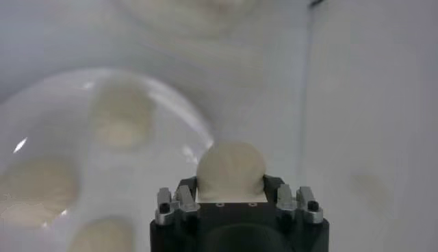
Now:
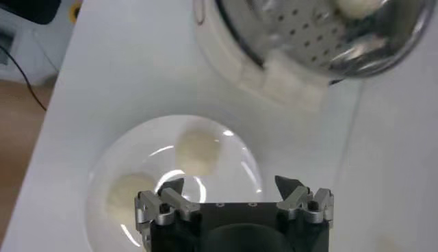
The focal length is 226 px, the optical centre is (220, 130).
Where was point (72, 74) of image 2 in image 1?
out of view
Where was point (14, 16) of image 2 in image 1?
out of view
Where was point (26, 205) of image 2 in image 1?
out of view
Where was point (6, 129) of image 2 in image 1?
out of view
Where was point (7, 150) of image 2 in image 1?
out of view
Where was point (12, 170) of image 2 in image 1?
out of view
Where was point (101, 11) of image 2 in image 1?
out of view
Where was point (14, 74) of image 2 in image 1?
out of view
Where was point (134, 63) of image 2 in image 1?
out of view
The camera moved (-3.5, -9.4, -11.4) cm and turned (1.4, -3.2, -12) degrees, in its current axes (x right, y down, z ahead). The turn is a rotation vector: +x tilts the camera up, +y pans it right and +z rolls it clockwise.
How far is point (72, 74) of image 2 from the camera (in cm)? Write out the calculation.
Match in image 1: out of view, so can't triangulate
Depth ≈ 36.2 cm
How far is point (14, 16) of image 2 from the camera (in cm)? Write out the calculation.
Match in image 1: out of view, so can't triangulate
Depth ≈ 75.1 cm
